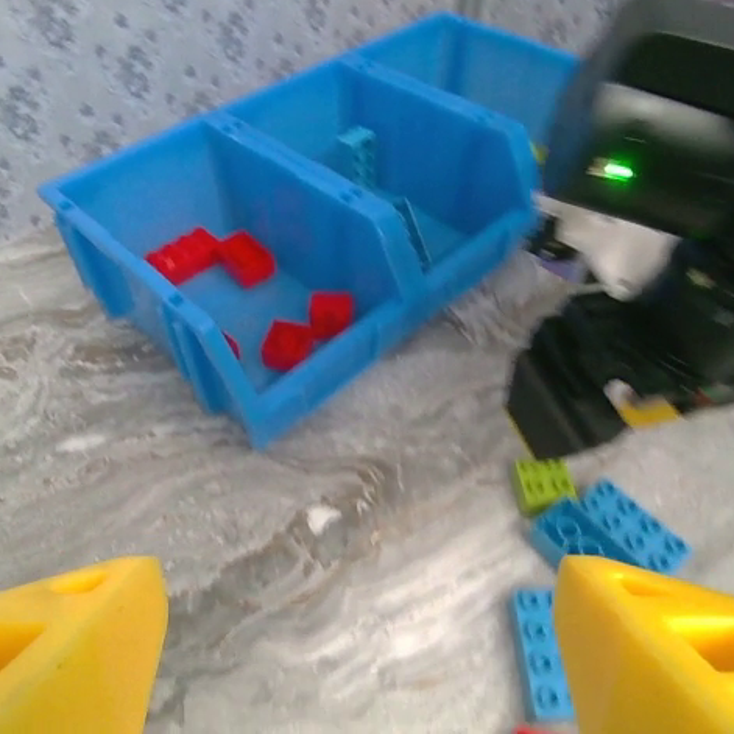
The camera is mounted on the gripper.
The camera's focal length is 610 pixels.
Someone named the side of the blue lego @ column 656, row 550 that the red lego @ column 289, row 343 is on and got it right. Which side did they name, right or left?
Left

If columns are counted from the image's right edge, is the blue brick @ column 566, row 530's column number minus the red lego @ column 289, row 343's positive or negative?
Negative

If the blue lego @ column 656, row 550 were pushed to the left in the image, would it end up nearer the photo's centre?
Yes

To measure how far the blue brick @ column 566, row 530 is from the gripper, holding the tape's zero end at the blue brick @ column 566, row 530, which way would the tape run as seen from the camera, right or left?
Left

